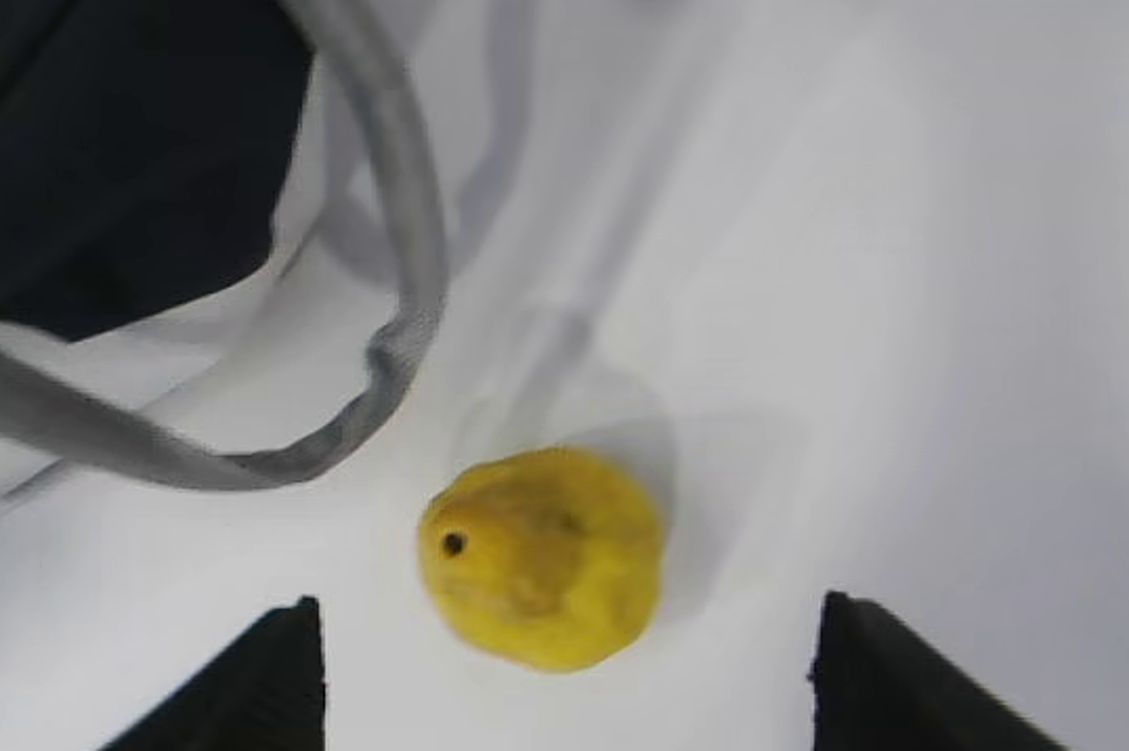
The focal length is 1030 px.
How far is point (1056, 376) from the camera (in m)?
0.340
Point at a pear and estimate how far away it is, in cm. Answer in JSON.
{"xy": [540, 559], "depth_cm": 26.8}
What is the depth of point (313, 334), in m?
0.352
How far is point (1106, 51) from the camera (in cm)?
34.3
